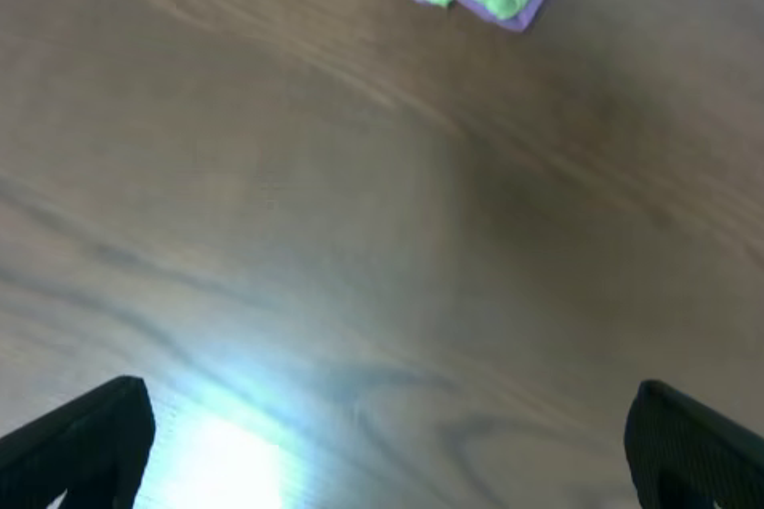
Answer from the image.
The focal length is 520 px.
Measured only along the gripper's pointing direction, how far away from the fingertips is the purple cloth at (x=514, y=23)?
36.7 cm

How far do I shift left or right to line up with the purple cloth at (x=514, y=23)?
Right 10.3 cm

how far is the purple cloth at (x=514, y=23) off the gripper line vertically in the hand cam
Up 3.3 cm

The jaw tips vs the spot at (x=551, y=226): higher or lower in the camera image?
Lower

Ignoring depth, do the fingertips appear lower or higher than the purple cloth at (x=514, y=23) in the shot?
Lower

